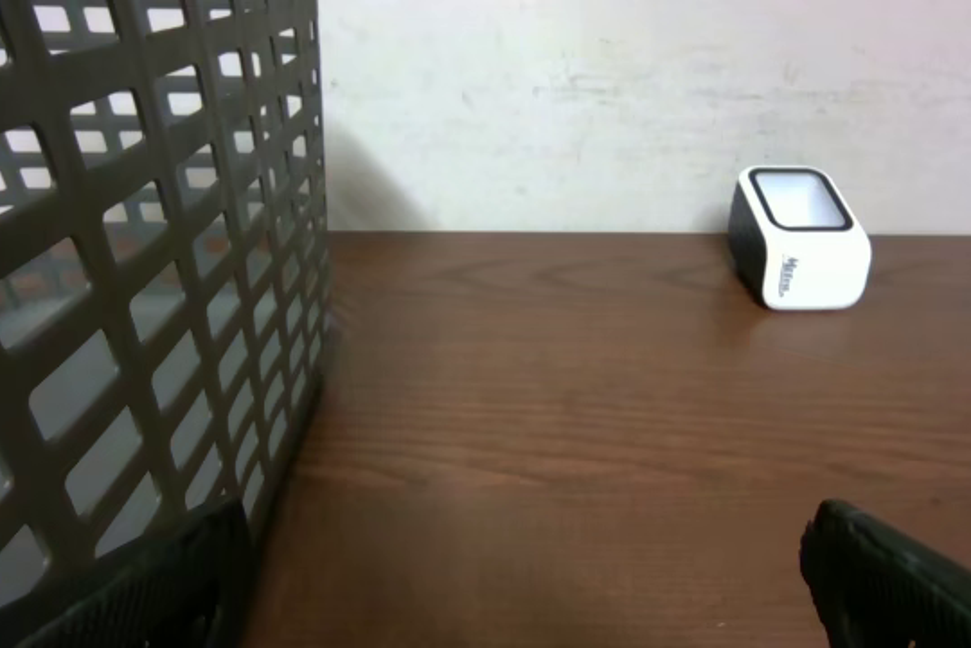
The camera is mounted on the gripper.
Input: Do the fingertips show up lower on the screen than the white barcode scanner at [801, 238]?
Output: Yes.
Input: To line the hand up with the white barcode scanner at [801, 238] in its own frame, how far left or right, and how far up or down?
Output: The gripper should go 21.8 centimetres to the right and 6.8 centimetres down.
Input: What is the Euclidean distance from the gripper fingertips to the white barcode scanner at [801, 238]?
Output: Close to 43.4 centimetres.
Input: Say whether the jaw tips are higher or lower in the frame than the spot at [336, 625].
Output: The jaw tips are higher in the frame.
